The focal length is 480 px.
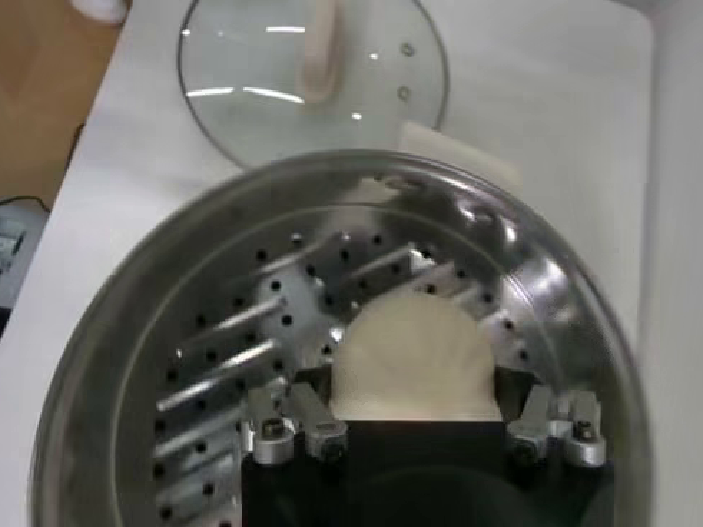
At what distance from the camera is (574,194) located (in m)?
0.524

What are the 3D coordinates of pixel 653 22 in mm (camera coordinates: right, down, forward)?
(406, -324, 605)

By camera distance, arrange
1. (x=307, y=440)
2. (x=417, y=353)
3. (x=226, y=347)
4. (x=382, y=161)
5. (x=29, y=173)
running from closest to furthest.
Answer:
1. (x=307, y=440)
2. (x=417, y=353)
3. (x=382, y=161)
4. (x=226, y=347)
5. (x=29, y=173)

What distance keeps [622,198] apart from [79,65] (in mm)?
1220

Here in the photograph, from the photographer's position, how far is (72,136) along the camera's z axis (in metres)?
1.135

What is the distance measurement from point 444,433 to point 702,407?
1.240 feet

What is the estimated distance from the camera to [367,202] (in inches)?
12.24

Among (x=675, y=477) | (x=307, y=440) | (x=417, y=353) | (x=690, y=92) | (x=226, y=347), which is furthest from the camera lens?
(x=690, y=92)

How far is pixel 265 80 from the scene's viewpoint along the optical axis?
19.80 inches

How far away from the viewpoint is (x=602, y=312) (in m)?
0.255

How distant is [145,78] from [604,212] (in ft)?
1.691

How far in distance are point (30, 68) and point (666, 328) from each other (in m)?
1.376

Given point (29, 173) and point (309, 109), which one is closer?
point (309, 109)

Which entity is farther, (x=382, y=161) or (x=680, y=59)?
(x=680, y=59)

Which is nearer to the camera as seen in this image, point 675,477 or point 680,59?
point 675,477

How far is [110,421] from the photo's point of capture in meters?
0.261

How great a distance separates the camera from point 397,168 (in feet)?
0.864

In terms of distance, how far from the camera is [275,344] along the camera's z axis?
299 mm

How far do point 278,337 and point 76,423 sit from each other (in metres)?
0.113

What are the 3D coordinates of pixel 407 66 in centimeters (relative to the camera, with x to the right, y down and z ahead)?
(6.3, -21.9, 52.7)

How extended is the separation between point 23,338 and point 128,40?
1.005ft

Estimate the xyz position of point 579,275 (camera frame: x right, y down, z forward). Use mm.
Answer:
(130, 7, 260)

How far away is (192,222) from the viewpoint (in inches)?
9.49
